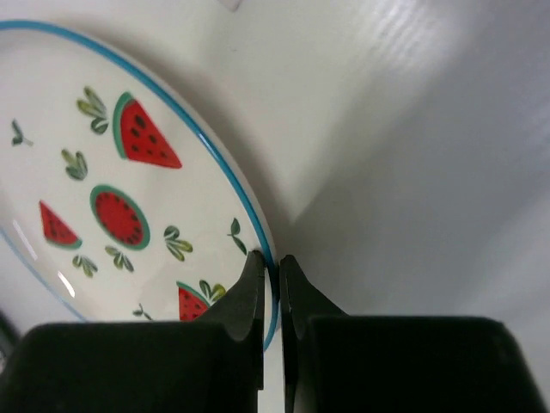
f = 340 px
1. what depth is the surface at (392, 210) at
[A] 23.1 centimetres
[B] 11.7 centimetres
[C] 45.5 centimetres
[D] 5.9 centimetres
B
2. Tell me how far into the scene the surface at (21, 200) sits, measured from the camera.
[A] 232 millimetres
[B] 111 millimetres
A
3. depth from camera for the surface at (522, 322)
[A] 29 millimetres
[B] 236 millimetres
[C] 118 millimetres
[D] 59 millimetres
C
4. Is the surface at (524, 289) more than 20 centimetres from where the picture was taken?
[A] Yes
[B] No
B
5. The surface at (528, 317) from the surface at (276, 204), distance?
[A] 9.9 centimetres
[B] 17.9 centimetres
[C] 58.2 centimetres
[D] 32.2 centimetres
A
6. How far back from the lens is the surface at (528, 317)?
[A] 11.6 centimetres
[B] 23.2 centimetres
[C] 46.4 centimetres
A
